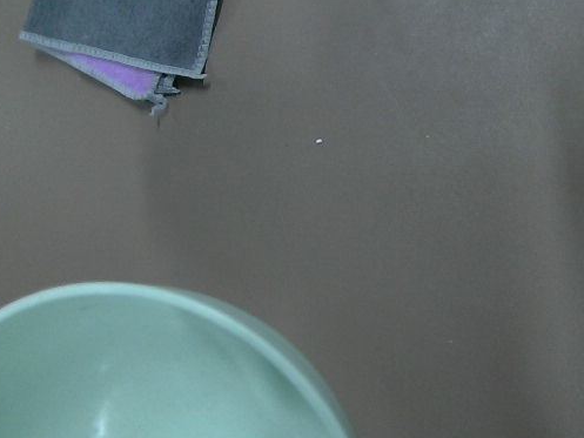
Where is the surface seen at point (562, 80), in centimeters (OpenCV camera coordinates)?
(14.1, -7.3, 27.7)

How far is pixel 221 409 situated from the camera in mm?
205

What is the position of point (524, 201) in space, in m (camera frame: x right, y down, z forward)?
(0.123, -0.009, 0.281)

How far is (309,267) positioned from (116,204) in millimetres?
137

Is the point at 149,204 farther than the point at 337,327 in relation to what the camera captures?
Yes

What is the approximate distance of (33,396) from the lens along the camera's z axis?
0.204 metres

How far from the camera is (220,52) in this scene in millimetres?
341

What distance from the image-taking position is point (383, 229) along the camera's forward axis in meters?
0.305

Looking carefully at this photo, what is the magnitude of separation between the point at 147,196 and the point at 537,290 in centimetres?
24.0

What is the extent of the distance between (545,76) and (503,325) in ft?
0.439

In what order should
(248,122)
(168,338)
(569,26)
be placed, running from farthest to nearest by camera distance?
1. (248,122)
2. (569,26)
3. (168,338)

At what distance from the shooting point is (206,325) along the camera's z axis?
202 mm

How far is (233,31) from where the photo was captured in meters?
0.339

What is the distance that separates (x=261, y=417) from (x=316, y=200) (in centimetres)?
14.5

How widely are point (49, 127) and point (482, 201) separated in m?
0.288

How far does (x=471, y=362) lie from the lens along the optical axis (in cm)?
28.7

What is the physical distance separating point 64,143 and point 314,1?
19.2 centimetres

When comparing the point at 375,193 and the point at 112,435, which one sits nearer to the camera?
the point at 112,435

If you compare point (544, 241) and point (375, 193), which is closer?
point (544, 241)

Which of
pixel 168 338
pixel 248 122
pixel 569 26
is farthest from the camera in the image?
pixel 248 122

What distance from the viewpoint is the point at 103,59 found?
361 millimetres

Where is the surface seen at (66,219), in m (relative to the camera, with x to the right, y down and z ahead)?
(-0.151, 0.000, 0.373)

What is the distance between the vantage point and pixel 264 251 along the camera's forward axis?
328 mm
